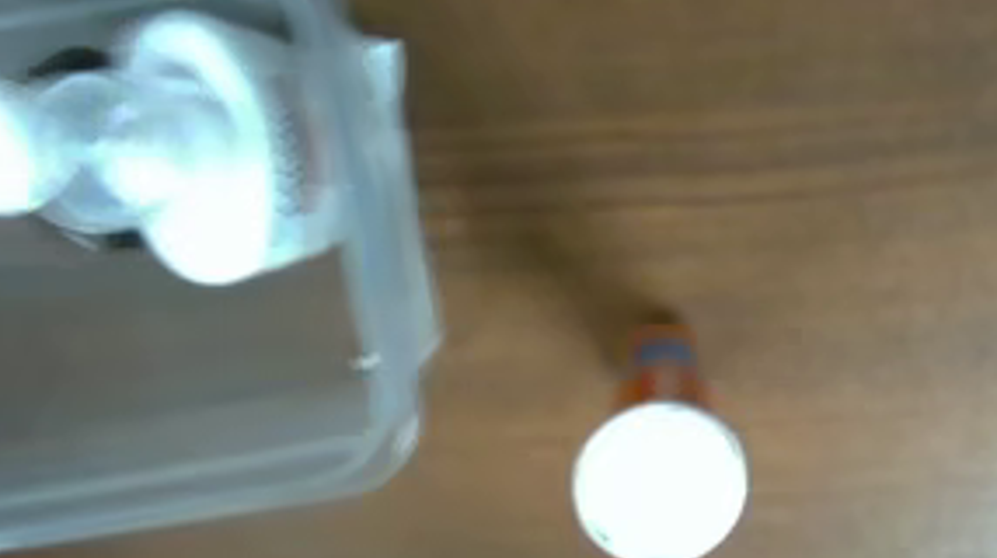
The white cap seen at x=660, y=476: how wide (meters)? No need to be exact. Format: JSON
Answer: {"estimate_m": 0.04}
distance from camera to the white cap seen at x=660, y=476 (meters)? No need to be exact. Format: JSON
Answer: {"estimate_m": 0.23}
